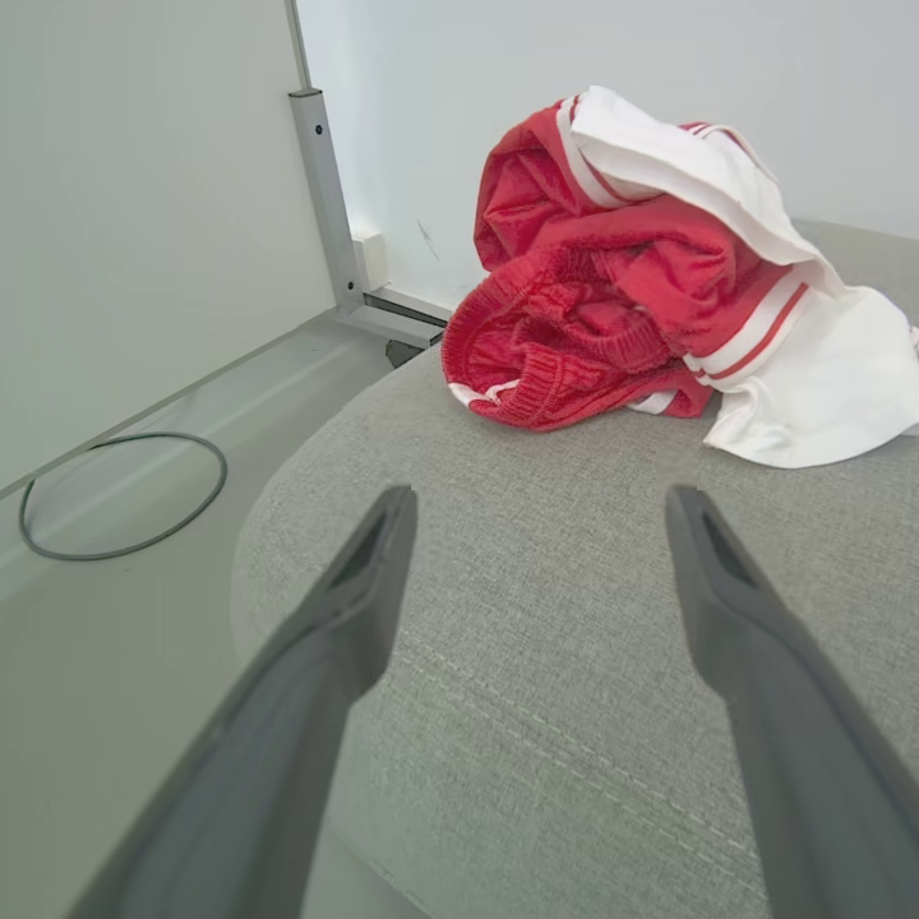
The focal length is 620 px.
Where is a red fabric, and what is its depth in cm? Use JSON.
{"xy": [569, 285], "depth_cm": 28.2}
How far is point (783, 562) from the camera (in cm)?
23.2
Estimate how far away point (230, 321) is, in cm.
83.4
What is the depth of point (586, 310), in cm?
28.5
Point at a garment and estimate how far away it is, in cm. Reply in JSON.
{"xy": [661, 298], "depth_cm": 23.6}
